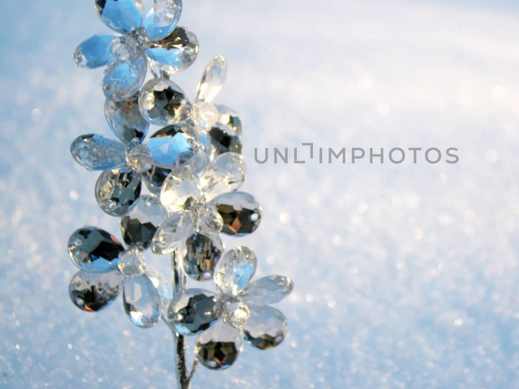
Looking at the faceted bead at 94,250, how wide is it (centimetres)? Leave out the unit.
1.2

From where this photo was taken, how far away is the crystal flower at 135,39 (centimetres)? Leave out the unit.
27.9

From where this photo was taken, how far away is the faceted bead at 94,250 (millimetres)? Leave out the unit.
286

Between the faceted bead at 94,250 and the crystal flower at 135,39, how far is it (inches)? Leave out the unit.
2.2

